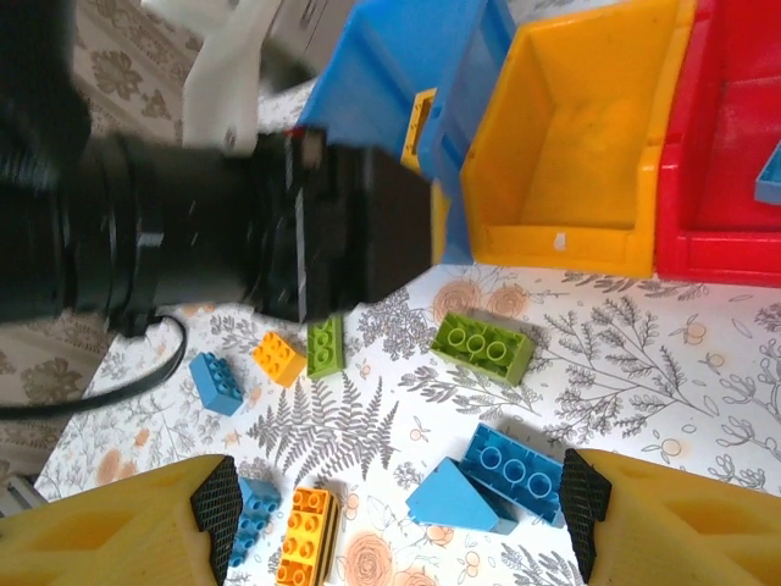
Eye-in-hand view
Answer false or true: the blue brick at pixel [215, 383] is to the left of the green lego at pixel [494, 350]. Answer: true
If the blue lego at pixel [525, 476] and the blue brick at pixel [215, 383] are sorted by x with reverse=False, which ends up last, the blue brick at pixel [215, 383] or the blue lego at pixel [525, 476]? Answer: the blue lego
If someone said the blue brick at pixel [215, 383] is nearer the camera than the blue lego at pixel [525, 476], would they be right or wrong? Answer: wrong
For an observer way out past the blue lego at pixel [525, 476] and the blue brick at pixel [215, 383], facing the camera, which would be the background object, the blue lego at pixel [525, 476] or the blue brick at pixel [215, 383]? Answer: the blue lego
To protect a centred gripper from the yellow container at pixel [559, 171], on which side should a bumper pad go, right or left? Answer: right
